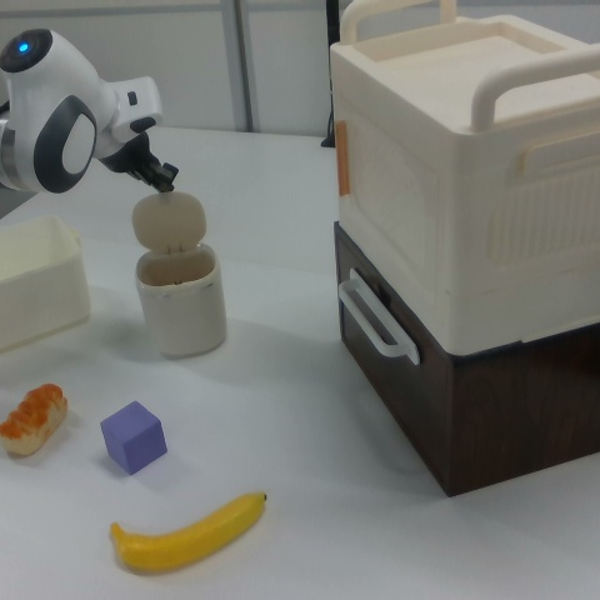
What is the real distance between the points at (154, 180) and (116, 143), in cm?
13.9
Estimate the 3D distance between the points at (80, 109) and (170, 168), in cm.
20.8
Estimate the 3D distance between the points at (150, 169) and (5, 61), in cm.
25.9
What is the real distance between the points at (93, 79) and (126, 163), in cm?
14.5
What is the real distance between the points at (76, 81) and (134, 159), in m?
0.166
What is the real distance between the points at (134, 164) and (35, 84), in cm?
21.4
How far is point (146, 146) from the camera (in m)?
1.040
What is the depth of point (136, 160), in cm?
103.4
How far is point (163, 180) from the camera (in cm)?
106.9
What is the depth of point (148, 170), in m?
1.064
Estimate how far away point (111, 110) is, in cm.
95.1
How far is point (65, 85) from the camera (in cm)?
87.3
